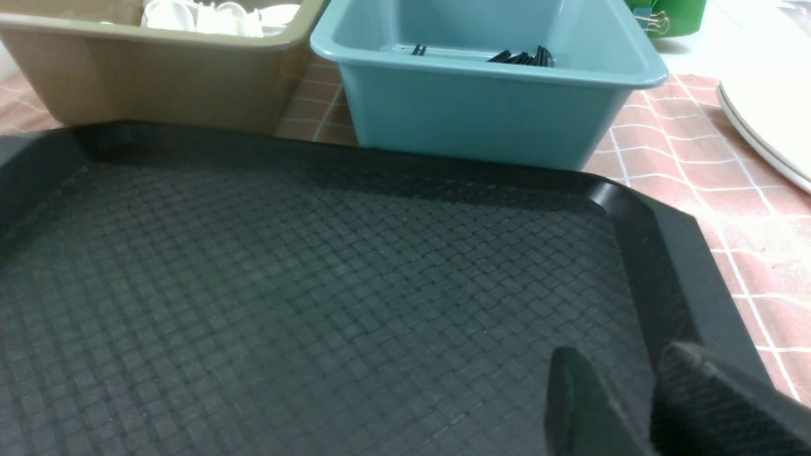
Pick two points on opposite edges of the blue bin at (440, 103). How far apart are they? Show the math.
Actual size ≈ 19.1 cm
Opposite edges: (344, 85), (658, 85)
Size in pixels = 658 - 344 = 314 px
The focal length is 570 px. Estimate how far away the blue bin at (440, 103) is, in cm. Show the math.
Distance from the camera = focal length * actual size / size in pixels = 570 * 19.1 / 314 = 34.7 cm
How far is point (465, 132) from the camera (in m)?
0.387
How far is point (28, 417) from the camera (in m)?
0.248
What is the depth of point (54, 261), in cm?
32.9
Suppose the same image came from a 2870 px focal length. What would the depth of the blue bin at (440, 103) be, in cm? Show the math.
Distance from the camera = focal length * actual size / size in pixels = 2870 * 19.1 / 314 = 174.6 cm
